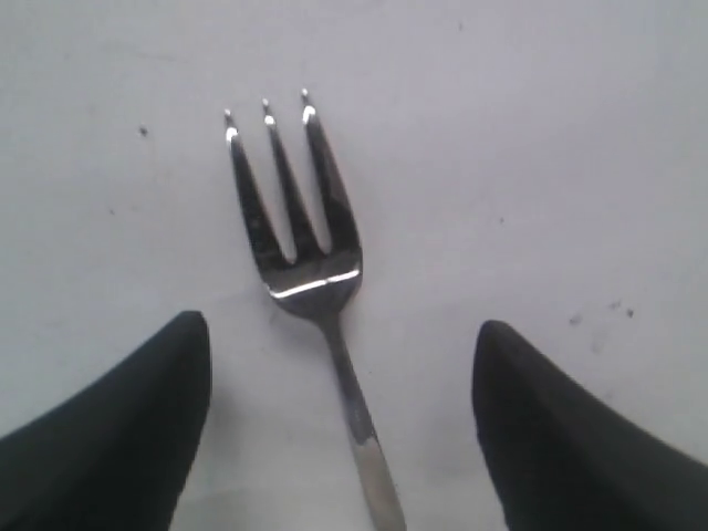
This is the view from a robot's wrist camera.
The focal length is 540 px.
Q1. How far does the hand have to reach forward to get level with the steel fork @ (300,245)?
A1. about 2.2 cm

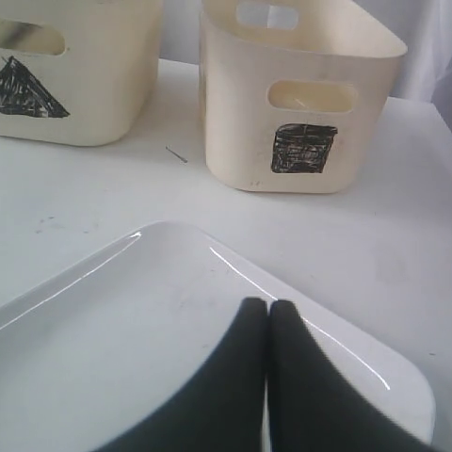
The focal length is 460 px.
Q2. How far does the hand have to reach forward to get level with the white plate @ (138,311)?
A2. about 15.8 cm

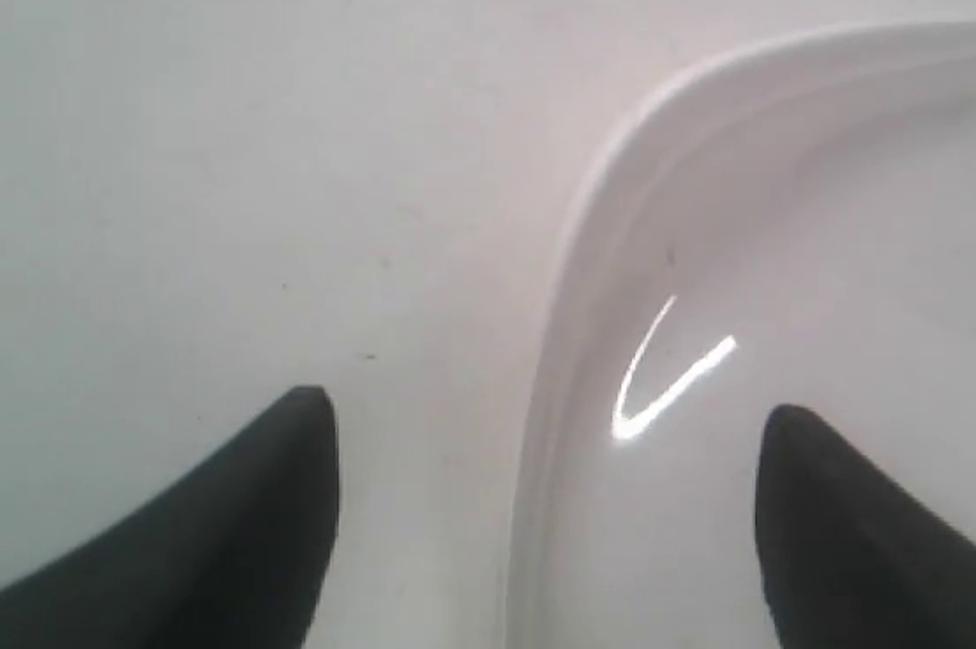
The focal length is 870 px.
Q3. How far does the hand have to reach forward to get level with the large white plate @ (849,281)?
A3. about 10.4 cm

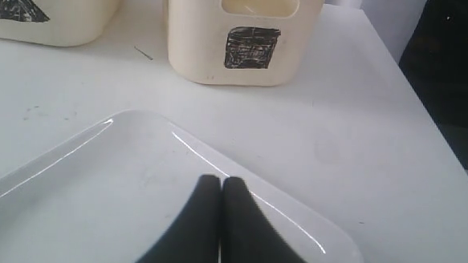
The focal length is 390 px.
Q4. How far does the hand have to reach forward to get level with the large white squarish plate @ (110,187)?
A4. about 15.7 cm

